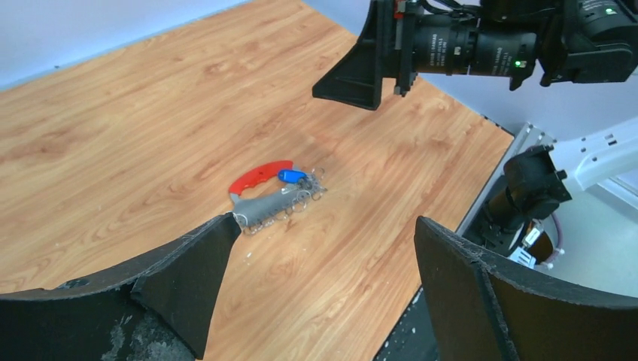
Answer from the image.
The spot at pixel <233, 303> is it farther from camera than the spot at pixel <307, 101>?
No
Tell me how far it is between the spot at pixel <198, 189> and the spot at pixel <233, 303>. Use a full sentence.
The vector from the spot at pixel <198, 189> to the spot at pixel <233, 303> has a length of 0.183 metres.
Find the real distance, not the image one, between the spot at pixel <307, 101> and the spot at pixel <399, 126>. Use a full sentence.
The spot at pixel <307, 101> and the spot at pixel <399, 126> sit about 0.193 metres from each other.
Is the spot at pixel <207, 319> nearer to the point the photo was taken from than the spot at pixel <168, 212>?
Yes
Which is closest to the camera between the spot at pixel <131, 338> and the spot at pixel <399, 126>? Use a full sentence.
Of the spot at pixel <131, 338> and the spot at pixel <399, 126>, the shallower in depth is the spot at pixel <131, 338>.
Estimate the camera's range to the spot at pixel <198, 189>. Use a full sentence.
The spot at pixel <198, 189> appears at a camera distance of 0.496 metres.
